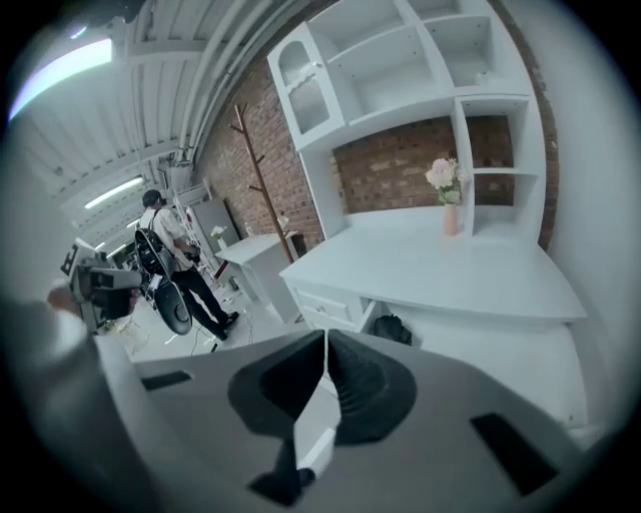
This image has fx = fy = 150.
Question: I want to know how far the spot at pixel (x=416, y=183) is from the camera. Use m.
Answer: 0.70

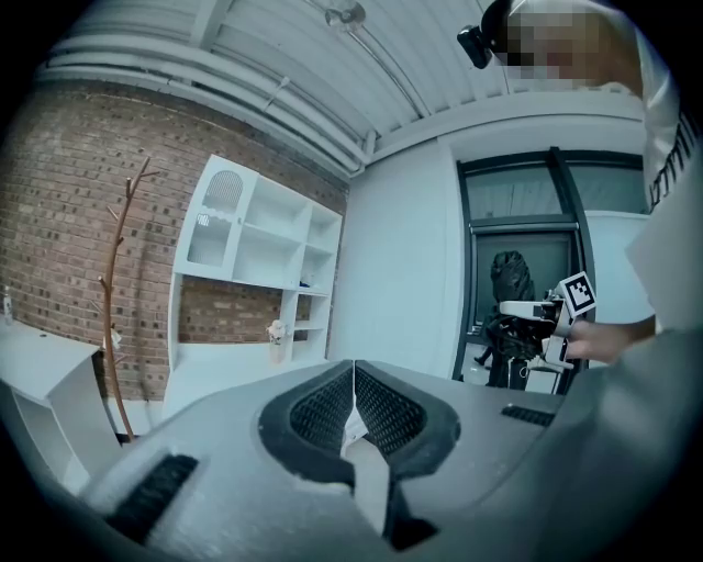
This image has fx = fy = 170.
Question: I want to know how far the spot at pixel (x=280, y=269) is from the camera. Use m.
Answer: 1.19

